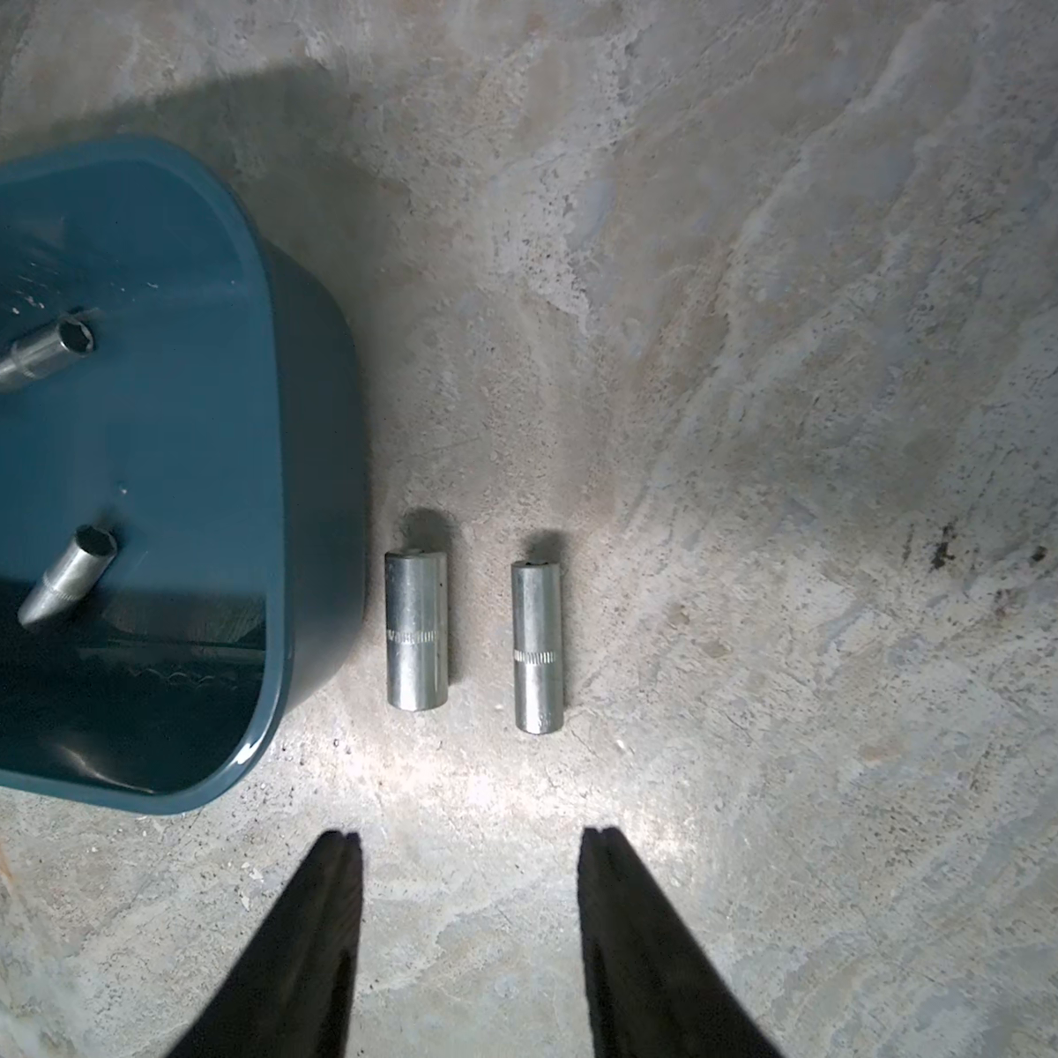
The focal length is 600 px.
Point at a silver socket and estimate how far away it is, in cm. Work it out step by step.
Pixel: (419, 674)
Opposite edges: (415, 551), (418, 710)
Size in the image = √((418 − 415)² + (710 − 551)²) = 159 px
True size ≈ 4.6 cm
Depth = focal length × true size / size in the image = 600 × 4.6 / 159 = 17.4 cm
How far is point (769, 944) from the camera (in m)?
0.17
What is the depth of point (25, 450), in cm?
24.2
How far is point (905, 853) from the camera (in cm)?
16.0
